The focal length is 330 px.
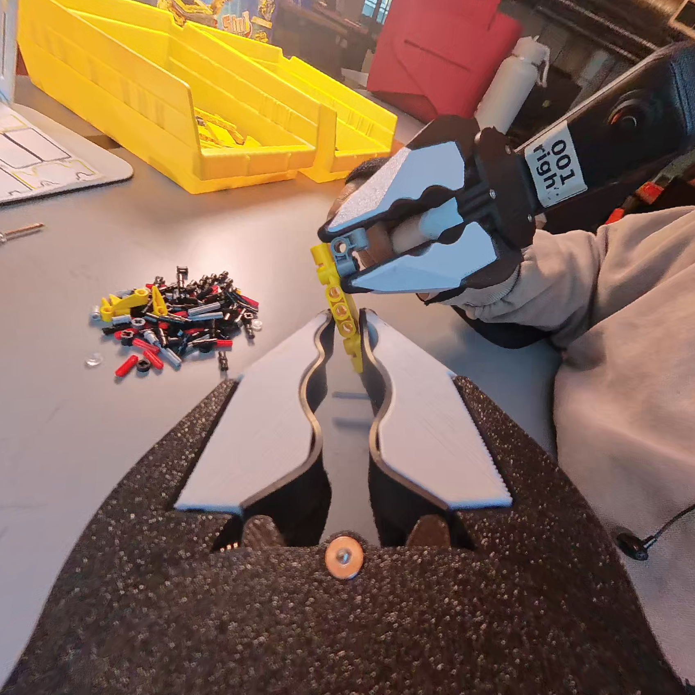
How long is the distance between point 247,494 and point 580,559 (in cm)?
6.0

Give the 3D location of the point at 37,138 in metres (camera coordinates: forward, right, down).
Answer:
(0.308, -0.283, -0.191)

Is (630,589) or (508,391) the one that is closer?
(630,589)

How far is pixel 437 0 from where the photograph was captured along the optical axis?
79.5 cm

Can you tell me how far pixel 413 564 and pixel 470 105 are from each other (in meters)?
1.12

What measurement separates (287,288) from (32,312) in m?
0.18

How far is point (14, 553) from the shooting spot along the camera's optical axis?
0.444 ft

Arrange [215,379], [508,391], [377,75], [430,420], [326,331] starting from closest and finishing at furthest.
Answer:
[430,420]
[326,331]
[215,379]
[508,391]
[377,75]

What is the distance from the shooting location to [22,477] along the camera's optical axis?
15.3 cm

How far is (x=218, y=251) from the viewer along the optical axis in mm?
317

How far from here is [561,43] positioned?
15.878ft

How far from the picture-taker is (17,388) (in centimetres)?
17.7

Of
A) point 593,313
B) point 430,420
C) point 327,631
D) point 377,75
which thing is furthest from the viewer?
point 377,75

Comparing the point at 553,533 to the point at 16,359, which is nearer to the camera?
the point at 553,533

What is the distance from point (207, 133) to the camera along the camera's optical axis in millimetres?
471

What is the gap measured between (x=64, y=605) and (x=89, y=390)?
17.4 cm

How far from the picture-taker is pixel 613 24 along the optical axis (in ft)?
14.74

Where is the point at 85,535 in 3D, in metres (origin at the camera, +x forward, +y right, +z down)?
(0.065, -0.050, 0.036)

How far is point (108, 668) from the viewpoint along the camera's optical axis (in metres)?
0.04

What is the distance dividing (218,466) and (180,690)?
0.118ft

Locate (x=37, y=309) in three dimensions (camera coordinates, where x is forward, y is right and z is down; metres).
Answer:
(0.212, -0.195, -0.024)

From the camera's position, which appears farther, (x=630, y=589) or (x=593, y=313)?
(x=593, y=313)

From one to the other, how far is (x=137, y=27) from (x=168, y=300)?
482 millimetres
